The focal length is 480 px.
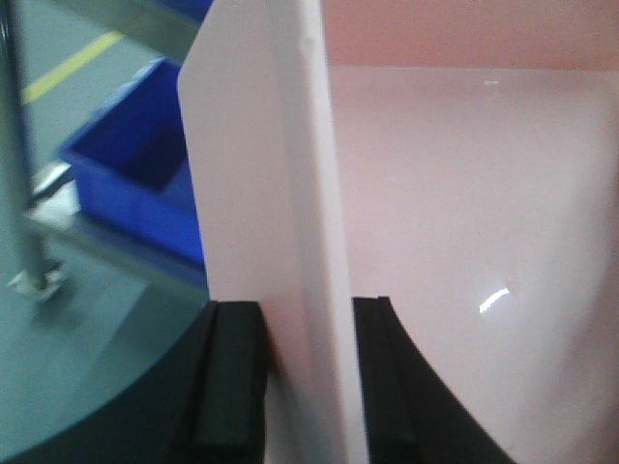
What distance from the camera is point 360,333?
0.089 meters

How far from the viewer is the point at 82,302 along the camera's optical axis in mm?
1234

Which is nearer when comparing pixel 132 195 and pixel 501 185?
pixel 501 185

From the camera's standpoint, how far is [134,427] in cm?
6.7

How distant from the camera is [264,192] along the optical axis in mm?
105

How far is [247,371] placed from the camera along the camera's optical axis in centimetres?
8.8

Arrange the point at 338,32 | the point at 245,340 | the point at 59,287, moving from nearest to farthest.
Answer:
the point at 245,340 < the point at 338,32 < the point at 59,287

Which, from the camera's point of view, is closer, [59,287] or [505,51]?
[505,51]

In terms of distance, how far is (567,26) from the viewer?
0.207m

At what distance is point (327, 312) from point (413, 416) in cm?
2.1

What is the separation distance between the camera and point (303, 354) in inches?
3.69

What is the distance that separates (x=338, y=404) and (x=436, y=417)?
0.65 inches

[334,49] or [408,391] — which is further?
[334,49]

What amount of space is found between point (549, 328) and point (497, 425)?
2.17 inches

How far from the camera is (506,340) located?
0.717 ft

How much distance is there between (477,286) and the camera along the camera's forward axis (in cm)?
21.5

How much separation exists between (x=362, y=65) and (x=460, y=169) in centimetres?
6.4

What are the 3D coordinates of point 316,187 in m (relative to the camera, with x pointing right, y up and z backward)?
(0.003, 0.004, -0.085)

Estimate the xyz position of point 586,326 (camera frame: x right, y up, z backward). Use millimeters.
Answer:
(143, -57, -239)

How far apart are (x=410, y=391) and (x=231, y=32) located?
0.088 m

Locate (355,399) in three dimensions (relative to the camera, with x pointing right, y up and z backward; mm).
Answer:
(9, -30, -78)

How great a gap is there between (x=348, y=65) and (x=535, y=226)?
0.388 ft

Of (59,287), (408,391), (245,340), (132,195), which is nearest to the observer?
(408,391)
